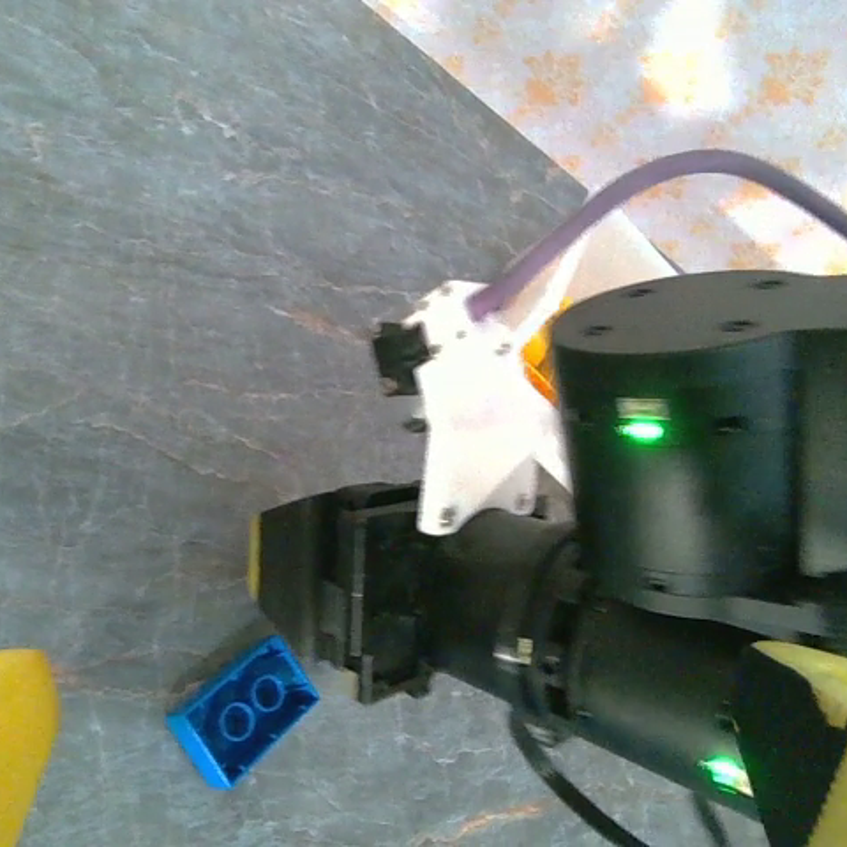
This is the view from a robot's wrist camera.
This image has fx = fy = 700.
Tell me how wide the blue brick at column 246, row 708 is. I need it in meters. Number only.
0.034
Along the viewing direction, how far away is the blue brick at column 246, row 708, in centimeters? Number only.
25.8
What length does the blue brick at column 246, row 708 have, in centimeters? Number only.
5.1
